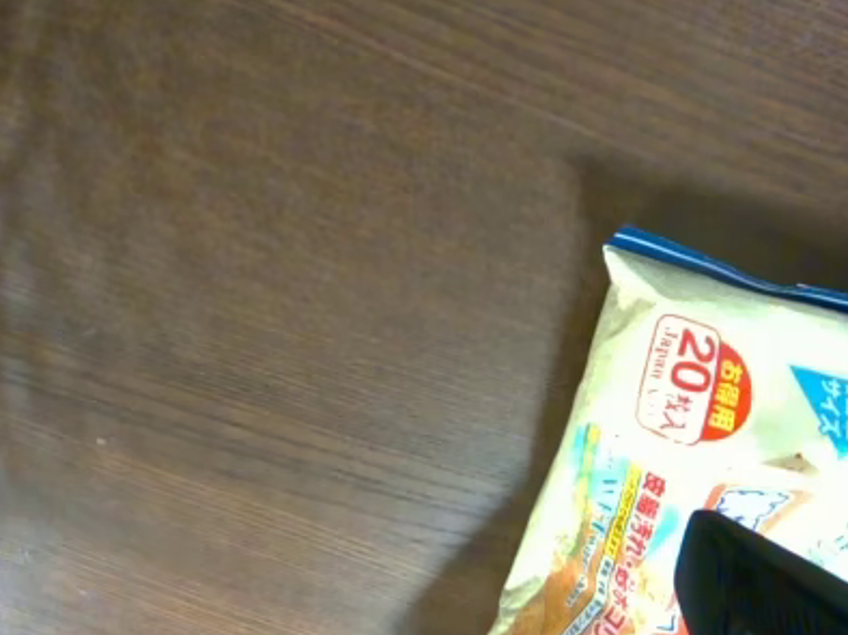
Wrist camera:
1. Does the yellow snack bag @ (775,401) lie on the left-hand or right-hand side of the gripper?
Right
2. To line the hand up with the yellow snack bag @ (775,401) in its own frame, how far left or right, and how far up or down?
135 mm to the right / 48 mm down
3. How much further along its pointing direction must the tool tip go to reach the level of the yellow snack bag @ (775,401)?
About 109 mm
